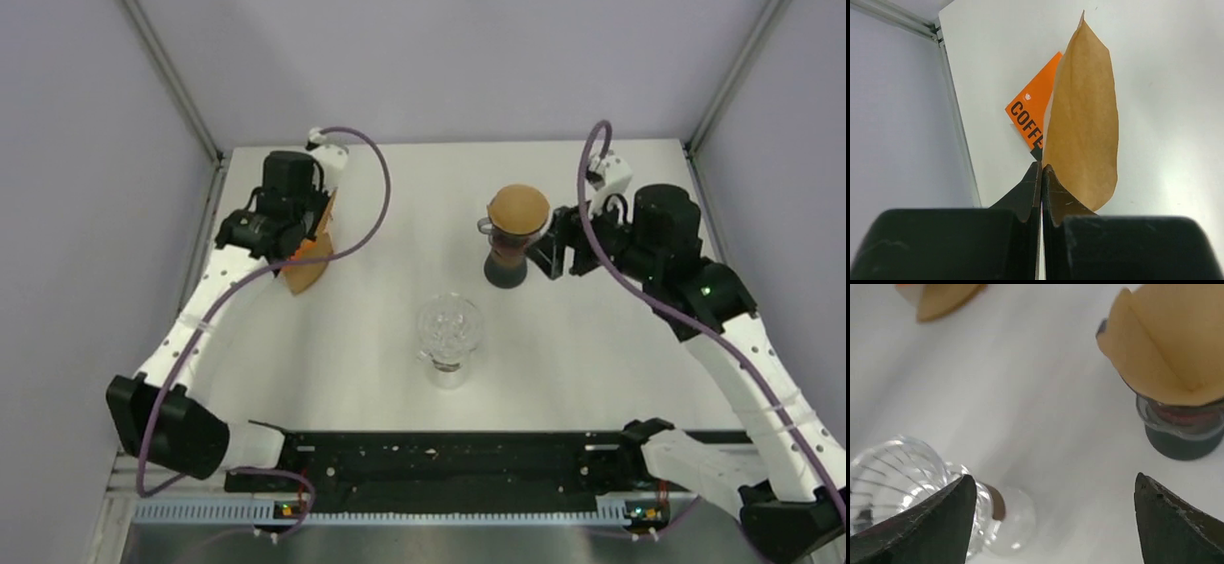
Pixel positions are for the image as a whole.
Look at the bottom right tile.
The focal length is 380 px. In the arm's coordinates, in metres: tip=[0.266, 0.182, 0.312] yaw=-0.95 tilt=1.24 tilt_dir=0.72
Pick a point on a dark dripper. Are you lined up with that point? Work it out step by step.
Dark dripper: pixel (1186, 429)
Spot straight below the gripper: (1131, 538)
Gap right in the image ≈ 0.063 m
Gap up in the image ≈ 0.076 m
Image right, in the arm's axes = (cos(yaw), sin(yaw)) = (cos(-0.95), sin(-0.95)) = (0.582, -0.813)
Image up, in the arm's axes = (-sin(yaw), cos(yaw)) = (0.813, 0.582)
Move = gap right · image right + gap up · image up = 0.063 · (0.582, -0.813) + 0.076 · (0.813, 0.582) = (0.098, -0.007) m
Target = tip + move = (0.266, 0.182) + (0.098, -0.007) = (0.364, 0.175) m
Distance to move = √(0.098² + (-0.007)²) = 0.098 m
Lined up (within 0.02 m)? 0.098 ≥ 0.02, so no
